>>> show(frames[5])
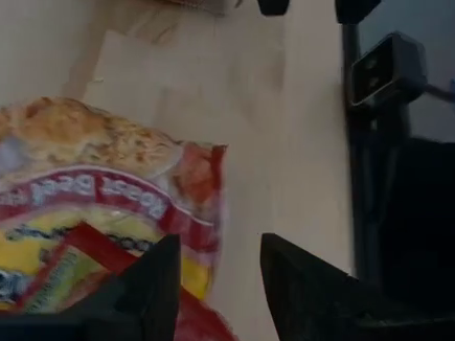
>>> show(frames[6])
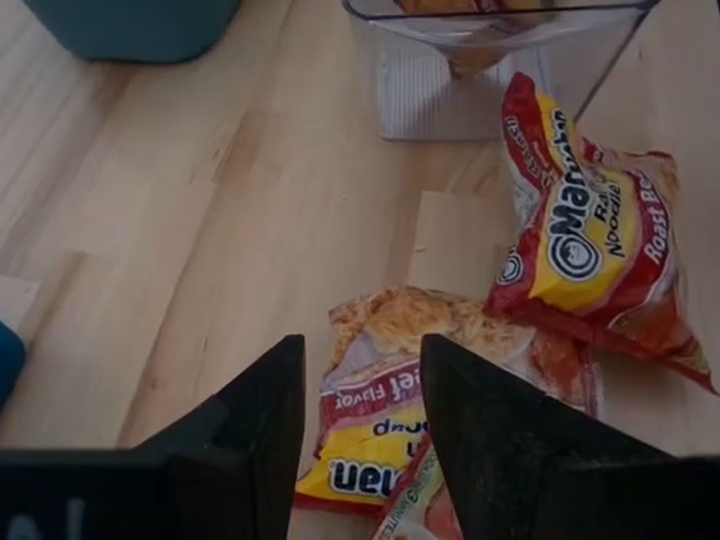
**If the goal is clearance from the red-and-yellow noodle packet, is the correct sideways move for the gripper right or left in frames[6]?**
left

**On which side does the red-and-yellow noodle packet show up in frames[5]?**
left

